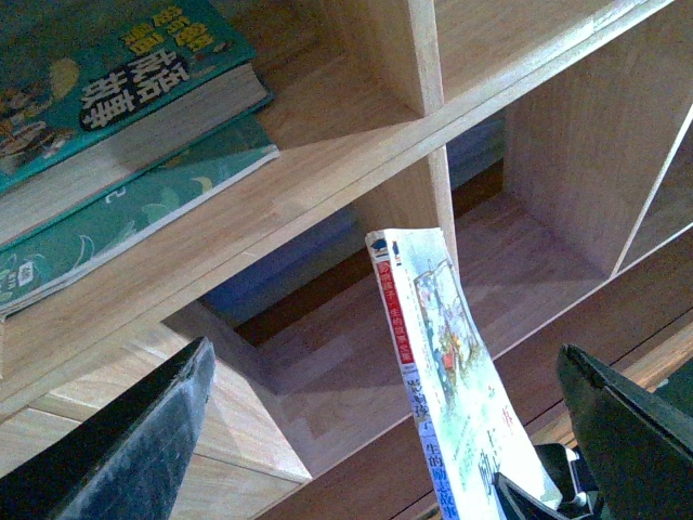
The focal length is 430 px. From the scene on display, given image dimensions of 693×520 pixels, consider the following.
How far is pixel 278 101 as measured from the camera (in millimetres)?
347

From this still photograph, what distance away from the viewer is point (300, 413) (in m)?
0.831

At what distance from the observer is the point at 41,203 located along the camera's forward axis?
0.314 m

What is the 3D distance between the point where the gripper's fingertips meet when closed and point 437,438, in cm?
10.9

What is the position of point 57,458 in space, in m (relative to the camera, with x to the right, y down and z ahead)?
(-0.043, 0.029, 0.063)

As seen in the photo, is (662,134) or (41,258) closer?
(41,258)

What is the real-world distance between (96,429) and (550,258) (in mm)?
891

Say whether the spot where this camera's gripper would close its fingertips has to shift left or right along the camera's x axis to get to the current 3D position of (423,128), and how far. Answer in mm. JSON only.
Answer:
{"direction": "right", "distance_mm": 45}

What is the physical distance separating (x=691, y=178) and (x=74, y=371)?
1.019 m

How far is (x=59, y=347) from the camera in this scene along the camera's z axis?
0.908 ft

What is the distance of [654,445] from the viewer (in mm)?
74

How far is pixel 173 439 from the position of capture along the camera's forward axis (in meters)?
0.083

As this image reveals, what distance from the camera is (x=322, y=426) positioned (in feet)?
2.648

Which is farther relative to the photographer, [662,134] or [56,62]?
[662,134]

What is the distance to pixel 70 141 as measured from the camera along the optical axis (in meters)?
0.302

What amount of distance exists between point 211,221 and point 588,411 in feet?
0.840

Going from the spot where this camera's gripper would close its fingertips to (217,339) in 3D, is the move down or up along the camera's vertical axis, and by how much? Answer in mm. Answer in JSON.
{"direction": "down", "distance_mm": 103}

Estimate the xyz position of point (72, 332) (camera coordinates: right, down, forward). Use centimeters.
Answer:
(-17.8, 4.3, 27.9)

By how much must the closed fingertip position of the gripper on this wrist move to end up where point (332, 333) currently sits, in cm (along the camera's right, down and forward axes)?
(-3.6, 12.1, 80.8)

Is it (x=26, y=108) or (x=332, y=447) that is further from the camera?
(x=332, y=447)

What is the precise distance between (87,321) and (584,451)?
289mm

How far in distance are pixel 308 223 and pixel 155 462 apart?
23.9cm

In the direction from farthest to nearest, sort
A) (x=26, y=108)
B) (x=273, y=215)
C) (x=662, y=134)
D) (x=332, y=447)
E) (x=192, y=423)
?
(x=332, y=447) → (x=662, y=134) → (x=26, y=108) → (x=273, y=215) → (x=192, y=423)

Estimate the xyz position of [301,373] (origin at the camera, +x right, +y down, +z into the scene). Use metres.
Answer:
(-0.090, 0.219, 0.877)

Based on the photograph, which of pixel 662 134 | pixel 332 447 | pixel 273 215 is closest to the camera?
pixel 273 215

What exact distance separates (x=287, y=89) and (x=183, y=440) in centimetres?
32.1

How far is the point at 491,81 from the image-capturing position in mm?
298
